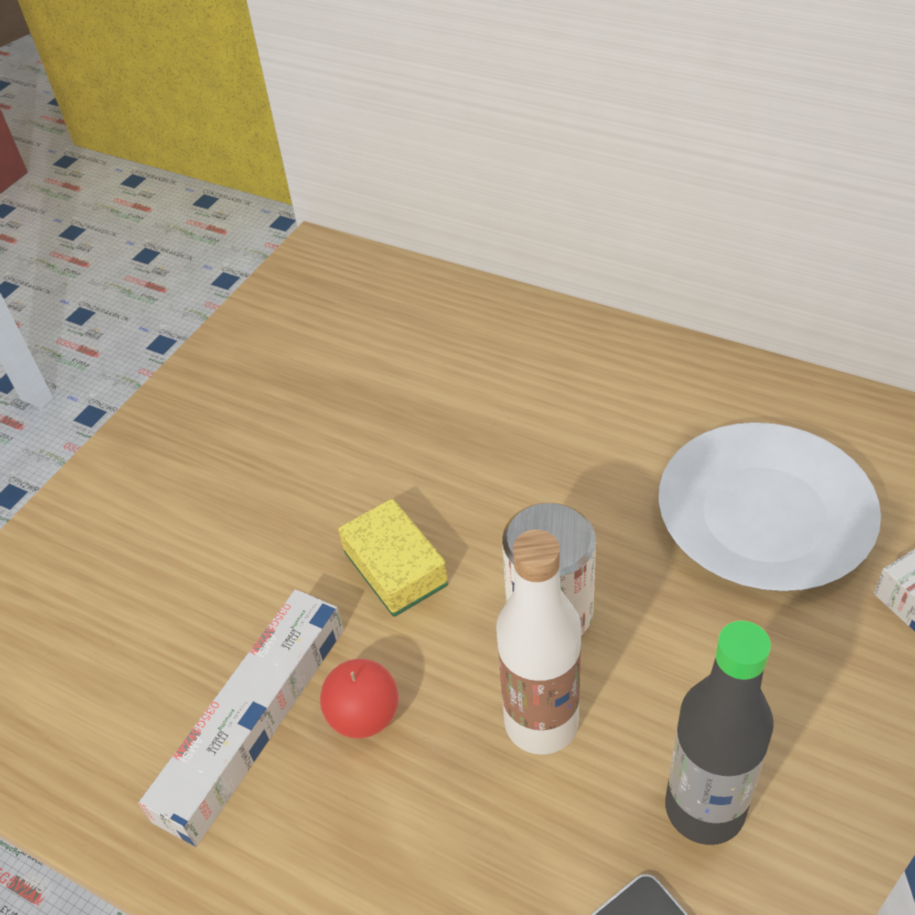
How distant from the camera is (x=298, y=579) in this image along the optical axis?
3.190ft

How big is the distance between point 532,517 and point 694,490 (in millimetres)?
211

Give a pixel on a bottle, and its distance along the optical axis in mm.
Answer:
(721, 739), 677 mm

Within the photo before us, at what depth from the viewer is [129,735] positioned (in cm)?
88.1

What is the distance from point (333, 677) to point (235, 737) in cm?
8.7

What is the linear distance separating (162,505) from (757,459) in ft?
1.881

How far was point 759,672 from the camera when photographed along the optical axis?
25.08 inches

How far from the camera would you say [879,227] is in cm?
96.2

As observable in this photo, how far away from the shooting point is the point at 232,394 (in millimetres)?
1138

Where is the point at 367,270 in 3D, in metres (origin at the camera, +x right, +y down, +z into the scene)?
(-0.106, -0.220, 1.261)

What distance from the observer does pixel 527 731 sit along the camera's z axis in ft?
2.690

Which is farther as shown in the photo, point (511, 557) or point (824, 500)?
point (824, 500)

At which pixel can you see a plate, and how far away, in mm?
(769, 506), 983 mm

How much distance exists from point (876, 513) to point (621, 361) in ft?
1.005

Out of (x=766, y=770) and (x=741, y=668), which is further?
(x=766, y=770)

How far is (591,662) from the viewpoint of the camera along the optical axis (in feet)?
2.935

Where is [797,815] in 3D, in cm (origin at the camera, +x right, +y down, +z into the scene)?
(25.2, 26.6, 79.7)

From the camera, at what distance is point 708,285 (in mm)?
1100

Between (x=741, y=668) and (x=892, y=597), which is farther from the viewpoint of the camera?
(x=892, y=597)
